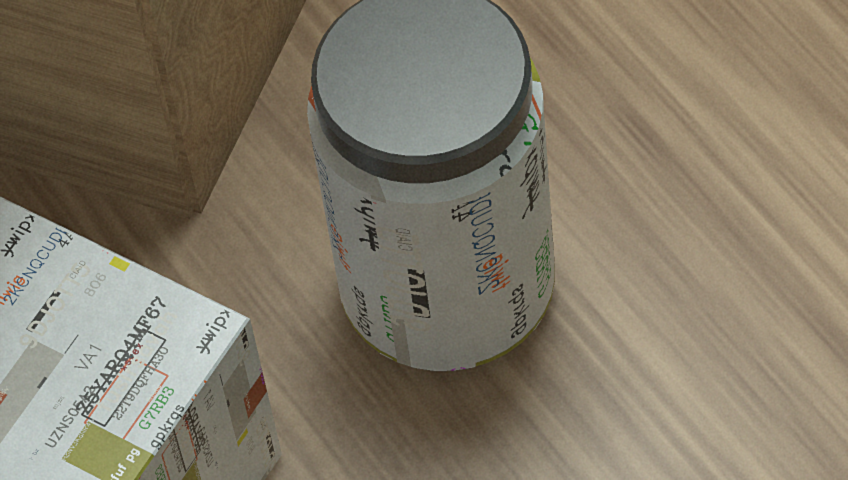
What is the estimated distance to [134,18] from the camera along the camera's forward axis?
103.7 centimetres

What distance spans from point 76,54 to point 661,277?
218 millimetres

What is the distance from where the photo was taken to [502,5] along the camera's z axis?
3.874 ft

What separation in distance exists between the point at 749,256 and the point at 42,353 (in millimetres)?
260

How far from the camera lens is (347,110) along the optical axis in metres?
1.00

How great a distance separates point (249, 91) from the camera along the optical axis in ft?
3.79

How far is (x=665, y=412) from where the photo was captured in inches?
42.80

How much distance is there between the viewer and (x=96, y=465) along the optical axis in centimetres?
98.5

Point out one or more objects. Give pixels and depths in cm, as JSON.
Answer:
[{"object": "jar", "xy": [434, 178], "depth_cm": 99.7}]

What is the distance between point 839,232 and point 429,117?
193 millimetres

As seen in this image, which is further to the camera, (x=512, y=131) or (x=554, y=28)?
(x=554, y=28)

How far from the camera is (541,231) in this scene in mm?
1061

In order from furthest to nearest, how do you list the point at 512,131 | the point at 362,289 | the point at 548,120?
the point at 548,120 > the point at 362,289 > the point at 512,131

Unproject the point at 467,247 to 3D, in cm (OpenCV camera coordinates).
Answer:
(1.4, 0.2, 102.9)

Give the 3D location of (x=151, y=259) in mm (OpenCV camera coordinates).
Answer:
(-97, 7, 1134)

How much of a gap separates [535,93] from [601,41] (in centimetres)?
15.5

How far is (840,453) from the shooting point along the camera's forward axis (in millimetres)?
1074

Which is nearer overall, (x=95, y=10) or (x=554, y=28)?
(x=95, y=10)
